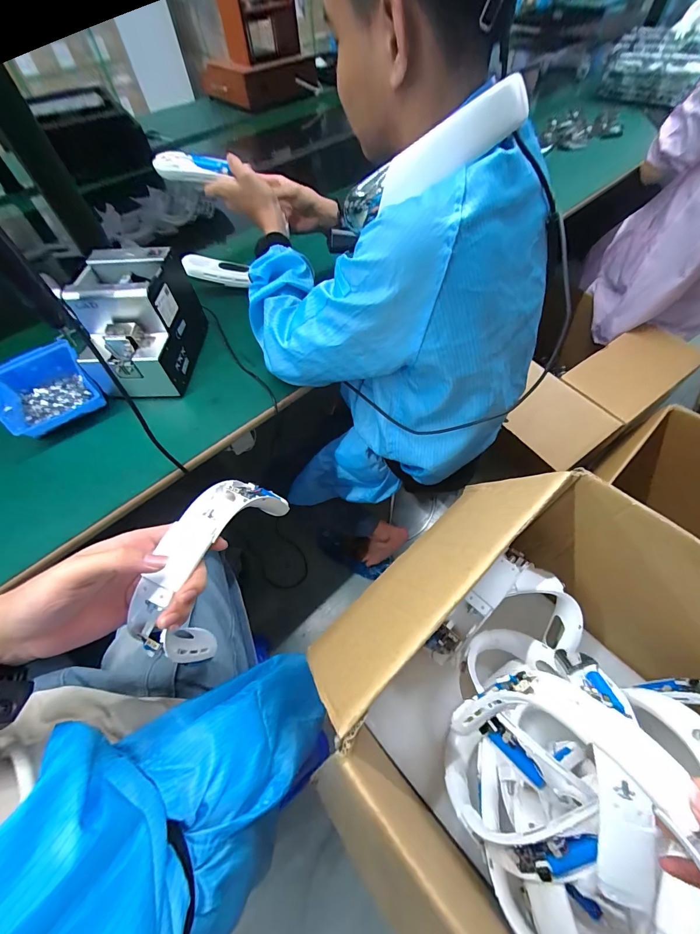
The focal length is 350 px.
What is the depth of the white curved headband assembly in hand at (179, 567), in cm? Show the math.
Edges: (242, 481), (153, 652)
Physical size ≈ 22.1 cm
Apparent size = √((242 − 153)² + (652 − 481)²) = 193 px
Depth = focal length × physical size ÷ apparent size = 350 × 22.1 ÷ 193 = 40.1 cm
